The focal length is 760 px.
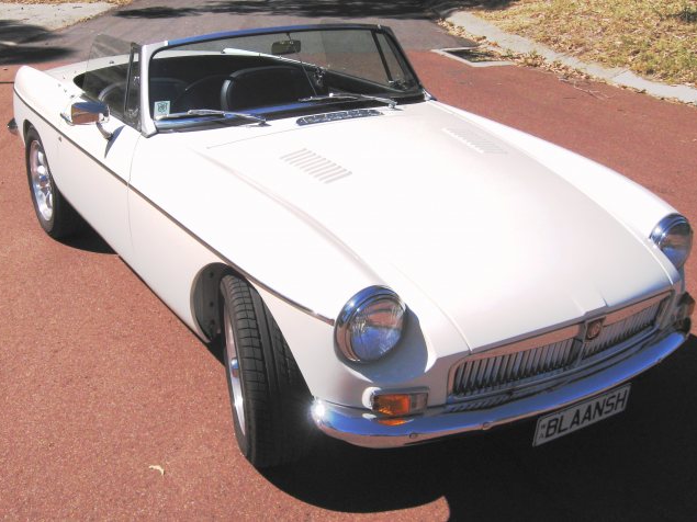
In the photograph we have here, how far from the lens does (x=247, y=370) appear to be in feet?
8.73

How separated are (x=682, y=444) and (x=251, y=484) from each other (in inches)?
68.9

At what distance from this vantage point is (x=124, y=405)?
11.0 ft

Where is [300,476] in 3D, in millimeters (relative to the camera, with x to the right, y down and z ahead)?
(-187, 833, 2942)

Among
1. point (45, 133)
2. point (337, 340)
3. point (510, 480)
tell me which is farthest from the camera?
point (45, 133)

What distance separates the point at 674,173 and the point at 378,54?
3350mm

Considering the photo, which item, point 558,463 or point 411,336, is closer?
point 411,336

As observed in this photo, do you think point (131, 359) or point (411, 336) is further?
point (131, 359)

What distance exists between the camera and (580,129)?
25.3 ft

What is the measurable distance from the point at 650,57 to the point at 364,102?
7719mm

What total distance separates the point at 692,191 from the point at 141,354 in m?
4.49

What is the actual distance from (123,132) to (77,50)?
9802 millimetres

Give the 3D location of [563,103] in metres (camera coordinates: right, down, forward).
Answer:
(2.50, -1.83, 8.84)

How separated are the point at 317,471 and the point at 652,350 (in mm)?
1384

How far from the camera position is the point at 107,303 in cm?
423

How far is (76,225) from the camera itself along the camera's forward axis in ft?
16.0

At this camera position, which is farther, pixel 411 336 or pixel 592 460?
pixel 592 460

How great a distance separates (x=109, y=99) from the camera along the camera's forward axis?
13.4 feet

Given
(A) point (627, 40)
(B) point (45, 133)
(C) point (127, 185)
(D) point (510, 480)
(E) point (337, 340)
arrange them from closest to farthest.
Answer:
(E) point (337, 340)
(D) point (510, 480)
(C) point (127, 185)
(B) point (45, 133)
(A) point (627, 40)

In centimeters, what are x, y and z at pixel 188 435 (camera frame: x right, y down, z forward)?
(-66, 72, 315)

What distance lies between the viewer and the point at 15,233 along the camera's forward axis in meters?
5.15

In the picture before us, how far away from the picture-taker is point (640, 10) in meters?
12.4

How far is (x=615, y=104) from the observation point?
8805 millimetres
